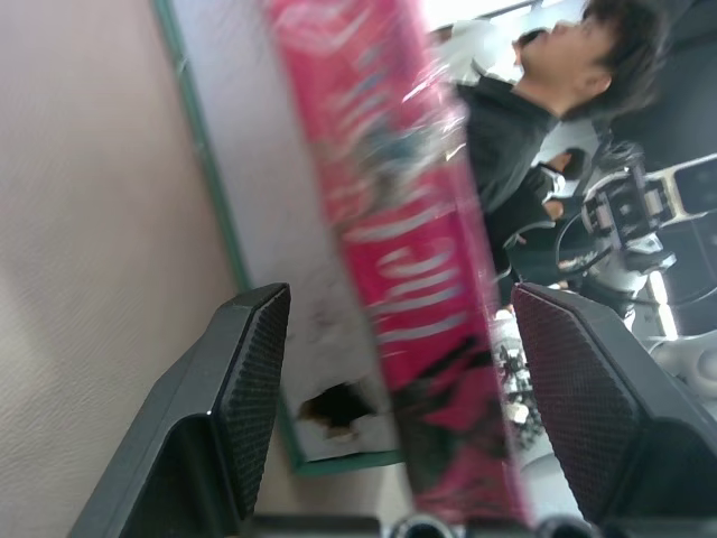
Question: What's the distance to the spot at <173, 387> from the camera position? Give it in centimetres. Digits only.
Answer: 6.5

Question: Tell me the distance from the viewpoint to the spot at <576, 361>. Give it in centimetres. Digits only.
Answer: 7.4

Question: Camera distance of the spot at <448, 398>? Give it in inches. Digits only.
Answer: 3.9

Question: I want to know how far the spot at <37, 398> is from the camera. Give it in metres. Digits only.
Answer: 0.071

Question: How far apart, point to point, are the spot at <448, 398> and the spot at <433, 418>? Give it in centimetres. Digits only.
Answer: 0.6

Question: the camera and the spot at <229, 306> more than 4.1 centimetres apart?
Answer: Yes.

